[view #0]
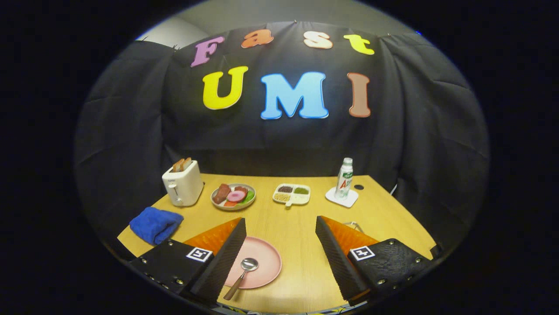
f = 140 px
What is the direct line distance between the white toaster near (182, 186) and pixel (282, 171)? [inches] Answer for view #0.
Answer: 20.1 inches.
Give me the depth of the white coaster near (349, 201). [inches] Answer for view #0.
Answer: 20.6 inches.
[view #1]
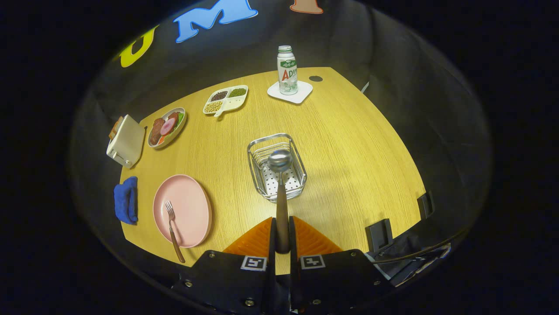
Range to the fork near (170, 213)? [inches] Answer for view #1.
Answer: 9.7 inches.
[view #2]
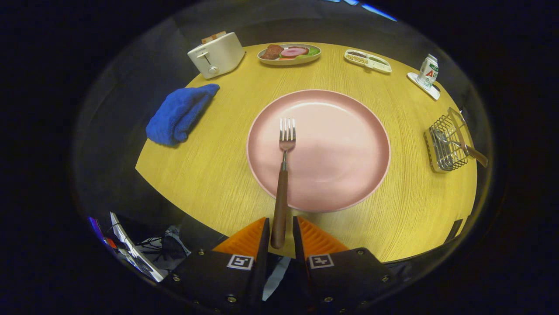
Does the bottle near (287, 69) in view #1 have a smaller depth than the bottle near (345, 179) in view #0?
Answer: Yes.
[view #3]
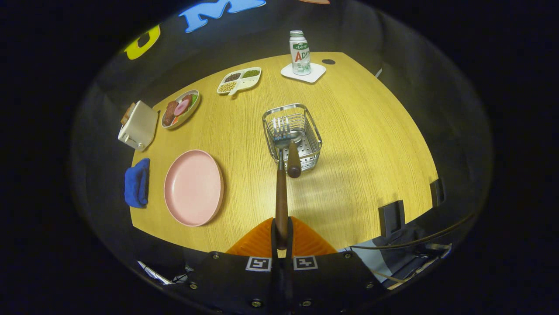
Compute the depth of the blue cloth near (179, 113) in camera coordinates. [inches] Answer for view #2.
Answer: 7.9 inches.
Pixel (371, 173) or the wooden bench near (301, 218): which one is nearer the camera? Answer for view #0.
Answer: The wooden bench near (301, 218).
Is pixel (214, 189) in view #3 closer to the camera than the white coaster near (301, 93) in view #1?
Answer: Yes.
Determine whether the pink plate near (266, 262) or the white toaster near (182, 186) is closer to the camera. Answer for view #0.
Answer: The pink plate.
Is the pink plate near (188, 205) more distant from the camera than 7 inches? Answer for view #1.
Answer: Yes.
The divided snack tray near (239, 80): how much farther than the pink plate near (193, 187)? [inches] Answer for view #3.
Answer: 4.8 inches.
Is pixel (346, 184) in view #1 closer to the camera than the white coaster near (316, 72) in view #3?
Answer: Yes.
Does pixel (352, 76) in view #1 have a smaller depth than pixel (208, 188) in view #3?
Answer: No.
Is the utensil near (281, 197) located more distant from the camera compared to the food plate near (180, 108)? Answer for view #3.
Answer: No.
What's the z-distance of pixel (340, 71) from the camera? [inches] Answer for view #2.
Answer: 11.0 inches.
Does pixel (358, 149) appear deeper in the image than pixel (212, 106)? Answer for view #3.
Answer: No.
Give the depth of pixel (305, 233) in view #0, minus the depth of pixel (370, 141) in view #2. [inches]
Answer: 7.7 inches.
